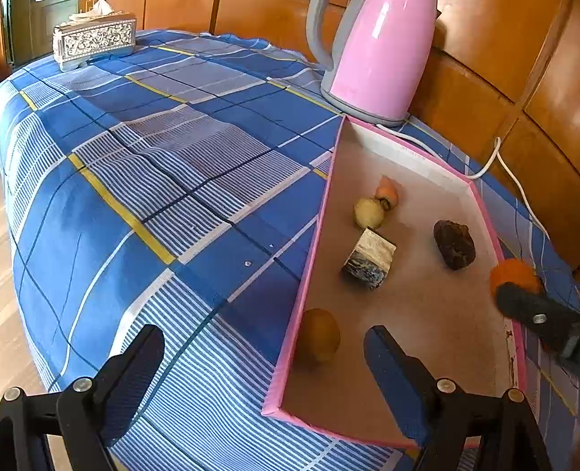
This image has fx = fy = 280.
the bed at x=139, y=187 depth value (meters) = 0.176
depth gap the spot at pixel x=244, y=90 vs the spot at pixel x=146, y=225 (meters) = 0.180
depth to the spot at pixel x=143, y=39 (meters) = 0.488
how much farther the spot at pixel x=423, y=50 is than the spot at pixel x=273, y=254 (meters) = 0.122
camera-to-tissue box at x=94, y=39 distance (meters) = 0.318
